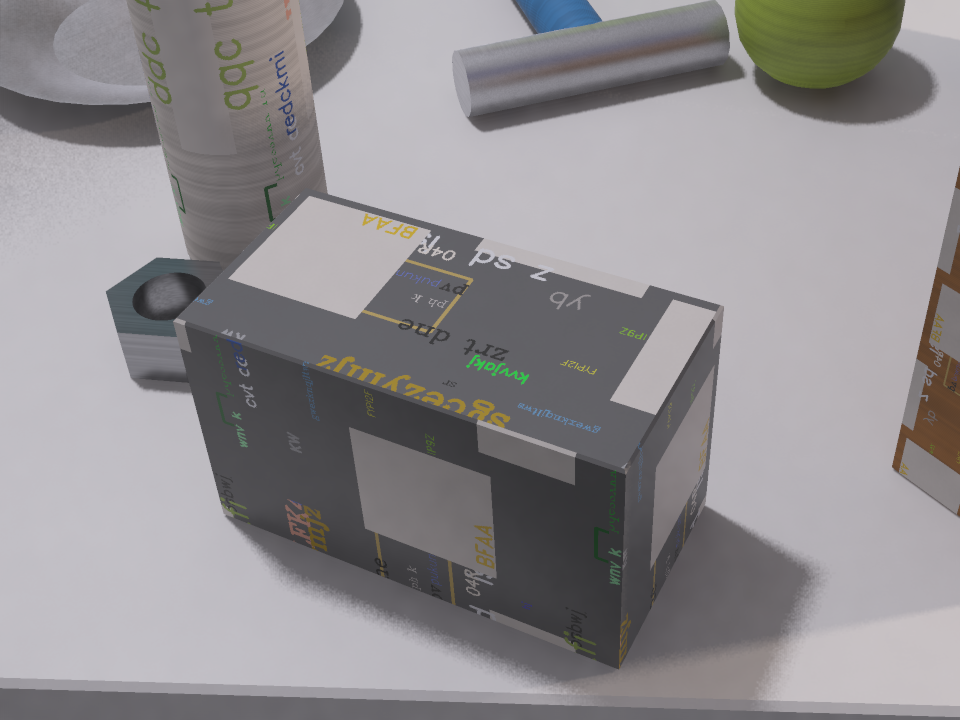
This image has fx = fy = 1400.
Camera distance of the hammer seen at (587, 53)?
A) 554 mm
B) 299 mm
-> A
The box seen at (458, 415) is how far from the camera?
A) 651 mm
B) 913 mm
C) 331 mm
D) 464 mm
-> C
what's the real distance the box seen at (458, 415) to the point at (309, 218)
A) 46 mm
B) 90 mm
-> B
Depth of the point at (939, 292) from the viewer?
A) 2391 mm
B) 684 mm
C) 366 mm
D) 1278 mm
-> C
Which of the point at (834, 462) and the point at (676, 198) is at the front, depth-wise?
A) the point at (676, 198)
B) the point at (834, 462)
-> B
Depth estimate for the point at (363, 339), please.
A) 100 mm
B) 660 mm
C) 352 mm
D) 187 mm
-> C
How distant is the point at (676, 198) from the hammer seen at (587, 53)?
A) 78 mm
B) 22 mm
C) 41 mm
-> A
